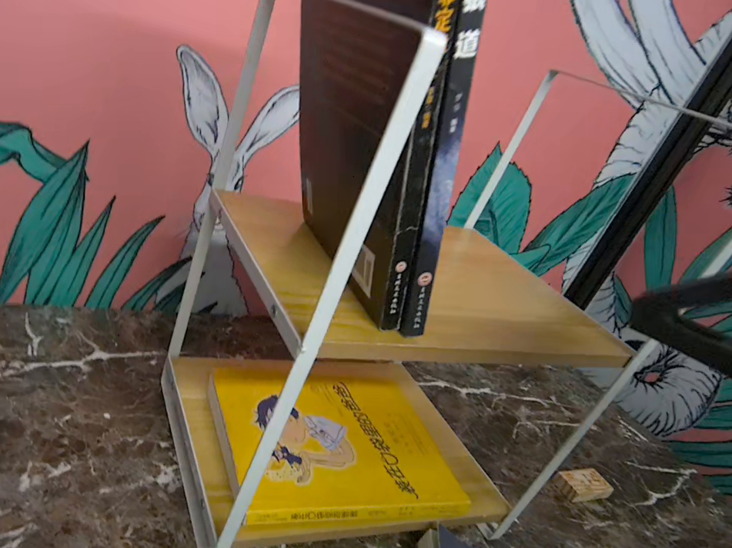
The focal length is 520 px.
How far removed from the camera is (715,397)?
0.874 meters

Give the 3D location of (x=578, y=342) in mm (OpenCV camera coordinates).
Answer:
(147, 49, 436)

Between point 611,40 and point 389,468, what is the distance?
0.614 m

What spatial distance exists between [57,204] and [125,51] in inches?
6.40

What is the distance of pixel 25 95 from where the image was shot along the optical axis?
440 millimetres

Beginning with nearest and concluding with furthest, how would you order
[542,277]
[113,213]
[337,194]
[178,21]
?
[337,194] → [178,21] → [113,213] → [542,277]

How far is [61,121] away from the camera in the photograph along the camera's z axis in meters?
0.467

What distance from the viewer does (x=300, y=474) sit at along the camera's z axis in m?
0.417

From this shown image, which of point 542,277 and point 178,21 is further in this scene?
point 542,277

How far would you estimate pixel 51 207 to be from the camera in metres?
0.495

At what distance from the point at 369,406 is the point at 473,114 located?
0.405 m

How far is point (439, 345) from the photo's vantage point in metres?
0.346

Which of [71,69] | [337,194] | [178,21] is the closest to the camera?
[337,194]

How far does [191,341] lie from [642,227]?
0.743 metres

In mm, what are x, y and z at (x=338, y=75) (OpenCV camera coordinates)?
(-20, -108, 320)

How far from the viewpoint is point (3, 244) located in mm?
481

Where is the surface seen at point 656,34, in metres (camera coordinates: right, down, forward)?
(0.358, -0.288, 0.829)

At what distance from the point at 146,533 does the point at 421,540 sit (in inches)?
9.14

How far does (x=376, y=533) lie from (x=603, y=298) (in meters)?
0.697

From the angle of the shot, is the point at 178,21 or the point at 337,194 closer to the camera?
the point at 337,194

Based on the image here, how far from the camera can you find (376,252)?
0.321 meters

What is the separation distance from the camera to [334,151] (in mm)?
346

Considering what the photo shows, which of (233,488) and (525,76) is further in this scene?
(525,76)
